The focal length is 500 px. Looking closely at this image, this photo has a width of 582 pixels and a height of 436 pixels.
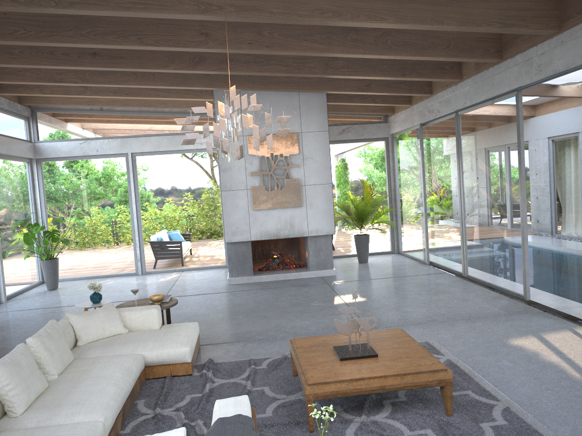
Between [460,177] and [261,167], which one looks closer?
[460,177]

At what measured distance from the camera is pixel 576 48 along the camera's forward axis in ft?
16.8

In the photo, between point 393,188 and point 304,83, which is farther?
point 393,188

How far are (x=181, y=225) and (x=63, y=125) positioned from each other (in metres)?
3.28

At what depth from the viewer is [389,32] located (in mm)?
6286

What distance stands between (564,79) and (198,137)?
8412 millimetres

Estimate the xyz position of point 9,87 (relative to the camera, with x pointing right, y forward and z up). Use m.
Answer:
(-5.08, 9.09, 2.36)

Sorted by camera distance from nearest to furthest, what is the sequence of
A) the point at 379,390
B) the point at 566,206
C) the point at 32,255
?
the point at 379,390 → the point at 32,255 → the point at 566,206

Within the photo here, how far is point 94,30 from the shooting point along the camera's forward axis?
5932mm

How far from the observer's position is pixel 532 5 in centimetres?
524

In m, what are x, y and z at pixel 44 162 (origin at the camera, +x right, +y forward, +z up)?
(-5.30, 10.83, 1.20)

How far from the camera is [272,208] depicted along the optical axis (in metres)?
9.18

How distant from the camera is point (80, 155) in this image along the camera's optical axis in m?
10.8

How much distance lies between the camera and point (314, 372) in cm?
366

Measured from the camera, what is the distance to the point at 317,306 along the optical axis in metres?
7.10

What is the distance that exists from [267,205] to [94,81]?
3.54 metres

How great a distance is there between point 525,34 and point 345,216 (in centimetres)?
514

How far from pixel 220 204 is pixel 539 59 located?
7.23m

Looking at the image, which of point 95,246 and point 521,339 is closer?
point 521,339

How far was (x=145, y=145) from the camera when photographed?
36.0ft

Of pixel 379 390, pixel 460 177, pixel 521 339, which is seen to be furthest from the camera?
pixel 460 177

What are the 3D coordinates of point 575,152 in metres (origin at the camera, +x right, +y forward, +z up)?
(6.63, 11.74, 1.52)

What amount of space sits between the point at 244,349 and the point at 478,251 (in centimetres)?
431
